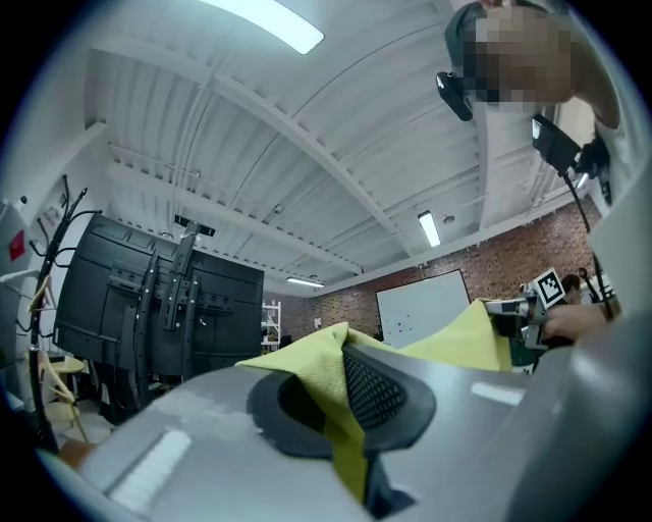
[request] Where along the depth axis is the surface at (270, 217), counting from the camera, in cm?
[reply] 231.9
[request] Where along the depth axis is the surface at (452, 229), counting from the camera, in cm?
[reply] 281.4
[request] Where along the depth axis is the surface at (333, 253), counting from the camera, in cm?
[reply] 354.1
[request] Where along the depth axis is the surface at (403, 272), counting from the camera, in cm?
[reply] 354.8
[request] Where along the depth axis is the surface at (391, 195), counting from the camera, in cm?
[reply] 204.3
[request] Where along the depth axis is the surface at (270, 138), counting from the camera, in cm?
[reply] 124.4
